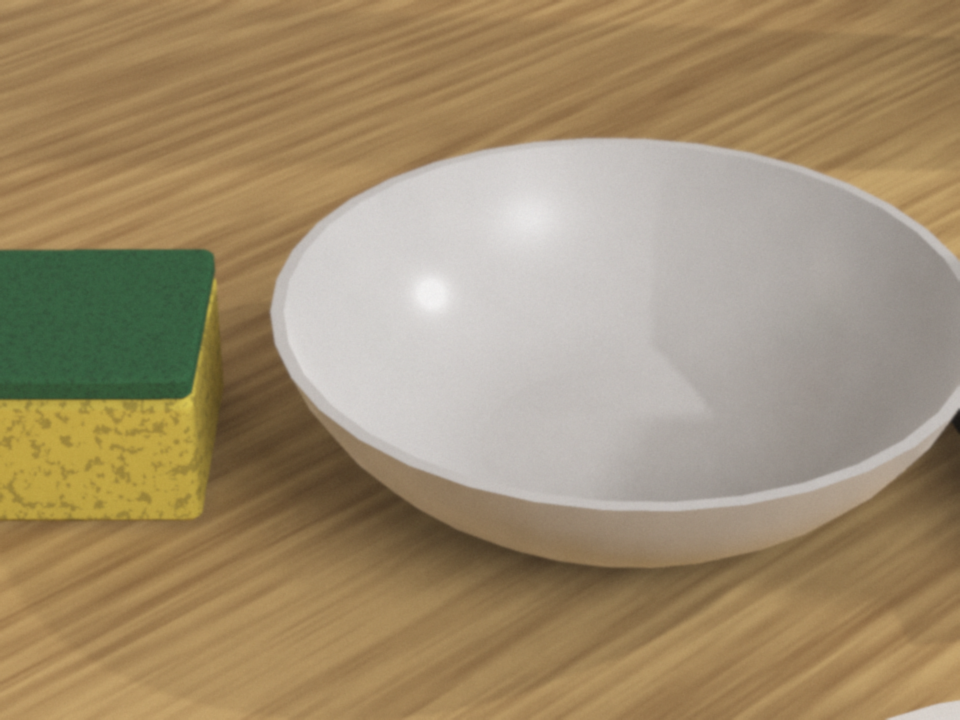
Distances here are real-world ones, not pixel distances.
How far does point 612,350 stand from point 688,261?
0.031m

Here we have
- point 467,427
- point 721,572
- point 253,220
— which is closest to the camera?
point 721,572

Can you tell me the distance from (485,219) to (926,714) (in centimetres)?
23.9

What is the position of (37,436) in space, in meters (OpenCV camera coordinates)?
(-0.098, 0.017, 0.486)

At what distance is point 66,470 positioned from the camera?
19.35 inches

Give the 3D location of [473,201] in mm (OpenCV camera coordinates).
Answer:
(-2, -40, 558)

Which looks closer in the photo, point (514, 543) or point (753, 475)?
point (514, 543)

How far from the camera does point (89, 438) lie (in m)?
0.487

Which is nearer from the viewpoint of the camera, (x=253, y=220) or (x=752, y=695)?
(x=752, y=695)

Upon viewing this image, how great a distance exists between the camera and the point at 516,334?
0.553 m

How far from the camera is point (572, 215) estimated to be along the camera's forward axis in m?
0.565

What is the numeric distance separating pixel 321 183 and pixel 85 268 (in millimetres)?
132

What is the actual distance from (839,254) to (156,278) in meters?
0.167

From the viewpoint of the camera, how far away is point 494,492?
0.436 m

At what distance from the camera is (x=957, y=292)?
0.505 m

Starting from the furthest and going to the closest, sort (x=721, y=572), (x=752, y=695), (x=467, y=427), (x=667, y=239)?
(x=667, y=239)
(x=467, y=427)
(x=721, y=572)
(x=752, y=695)

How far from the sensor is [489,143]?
66.0cm

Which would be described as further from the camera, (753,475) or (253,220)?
(253,220)

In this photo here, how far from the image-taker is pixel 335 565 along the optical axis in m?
0.488

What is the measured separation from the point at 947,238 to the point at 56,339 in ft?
0.841

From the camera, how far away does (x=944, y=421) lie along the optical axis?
45.7 cm

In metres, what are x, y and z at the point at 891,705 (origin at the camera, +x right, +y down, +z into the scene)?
(0.084, 0.070, 0.449)

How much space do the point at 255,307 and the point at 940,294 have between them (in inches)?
7.08
